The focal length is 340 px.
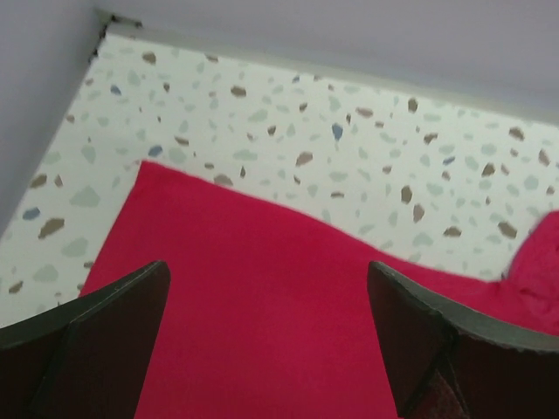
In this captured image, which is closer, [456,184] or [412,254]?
[412,254]

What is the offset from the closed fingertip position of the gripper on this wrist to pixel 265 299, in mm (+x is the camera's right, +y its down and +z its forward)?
(-9, 56, 164)

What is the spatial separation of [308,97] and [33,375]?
0.378 m

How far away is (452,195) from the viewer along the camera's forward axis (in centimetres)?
36.6

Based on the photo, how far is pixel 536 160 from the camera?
389 millimetres

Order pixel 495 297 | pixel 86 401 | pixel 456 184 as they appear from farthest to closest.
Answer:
pixel 456 184 > pixel 495 297 > pixel 86 401

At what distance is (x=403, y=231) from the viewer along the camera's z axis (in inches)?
13.67

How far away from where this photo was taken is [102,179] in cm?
34.4

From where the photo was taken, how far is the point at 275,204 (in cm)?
34.6

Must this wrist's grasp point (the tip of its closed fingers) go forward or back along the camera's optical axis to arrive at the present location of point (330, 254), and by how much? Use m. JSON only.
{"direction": "forward", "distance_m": 0.184}

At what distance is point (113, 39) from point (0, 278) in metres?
0.291

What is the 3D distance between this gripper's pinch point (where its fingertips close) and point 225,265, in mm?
181

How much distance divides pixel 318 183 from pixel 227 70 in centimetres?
17.8

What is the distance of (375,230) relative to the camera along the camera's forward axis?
13.60 inches

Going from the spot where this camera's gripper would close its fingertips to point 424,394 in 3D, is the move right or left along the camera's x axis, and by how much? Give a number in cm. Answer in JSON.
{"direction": "right", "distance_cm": 4.5}

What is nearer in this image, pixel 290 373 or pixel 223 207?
pixel 290 373

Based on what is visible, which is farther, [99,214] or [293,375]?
[99,214]

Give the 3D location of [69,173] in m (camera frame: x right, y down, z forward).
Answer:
(-0.220, -0.040, 0.344)

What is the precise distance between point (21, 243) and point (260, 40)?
34.3cm

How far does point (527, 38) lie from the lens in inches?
13.83

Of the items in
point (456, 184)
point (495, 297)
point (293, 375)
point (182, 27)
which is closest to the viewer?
point (293, 375)

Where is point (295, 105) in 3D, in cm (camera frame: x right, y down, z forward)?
(1.2, -12.4, 39.2)

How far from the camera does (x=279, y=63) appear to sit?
1.360ft

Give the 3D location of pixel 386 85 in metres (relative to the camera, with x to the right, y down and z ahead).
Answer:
(0.124, -0.155, 0.413)

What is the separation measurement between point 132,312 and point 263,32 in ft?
1.292

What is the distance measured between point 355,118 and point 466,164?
0.136m

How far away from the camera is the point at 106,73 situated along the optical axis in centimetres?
38.9
